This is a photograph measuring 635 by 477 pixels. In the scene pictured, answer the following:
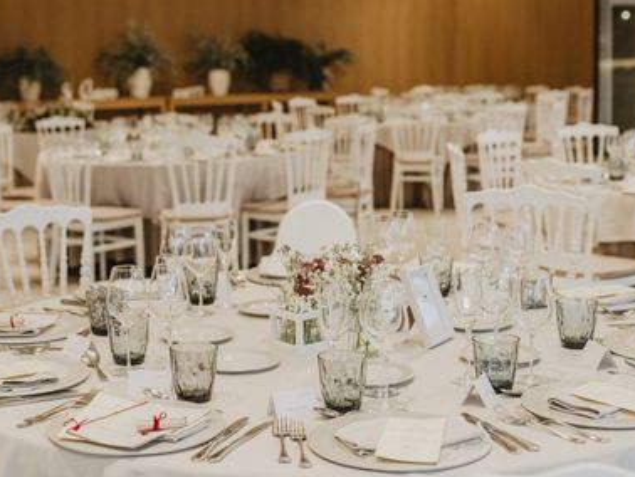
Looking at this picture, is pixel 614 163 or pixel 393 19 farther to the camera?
pixel 393 19

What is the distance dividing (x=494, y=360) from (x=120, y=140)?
6846mm

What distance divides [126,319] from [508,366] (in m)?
0.94

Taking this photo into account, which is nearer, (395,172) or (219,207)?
(219,207)

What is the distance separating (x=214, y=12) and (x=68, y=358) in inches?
559

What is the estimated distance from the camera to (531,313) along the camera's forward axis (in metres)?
3.01

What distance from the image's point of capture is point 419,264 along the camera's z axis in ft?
11.8

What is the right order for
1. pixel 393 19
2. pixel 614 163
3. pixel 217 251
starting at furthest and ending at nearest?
pixel 393 19 > pixel 614 163 > pixel 217 251

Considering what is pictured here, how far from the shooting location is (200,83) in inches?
654

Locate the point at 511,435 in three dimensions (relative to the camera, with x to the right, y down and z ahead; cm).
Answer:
(40, 41, 250)

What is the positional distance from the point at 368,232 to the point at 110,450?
1548 mm

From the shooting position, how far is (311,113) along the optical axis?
514 inches

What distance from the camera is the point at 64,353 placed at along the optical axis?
3195mm

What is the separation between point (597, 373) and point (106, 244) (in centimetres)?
578

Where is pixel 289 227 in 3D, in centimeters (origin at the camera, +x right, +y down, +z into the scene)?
(-10, -4, 453)

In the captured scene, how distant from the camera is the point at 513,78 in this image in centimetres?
1848

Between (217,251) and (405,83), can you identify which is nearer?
(217,251)

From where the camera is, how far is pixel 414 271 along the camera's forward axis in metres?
3.19

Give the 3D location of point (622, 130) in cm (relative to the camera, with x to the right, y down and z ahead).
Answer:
(436, -155, 1719)

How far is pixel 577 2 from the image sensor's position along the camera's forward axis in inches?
688

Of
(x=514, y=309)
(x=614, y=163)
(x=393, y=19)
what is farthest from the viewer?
(x=393, y=19)

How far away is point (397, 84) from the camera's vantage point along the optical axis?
1875 centimetres

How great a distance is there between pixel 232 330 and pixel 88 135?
696cm
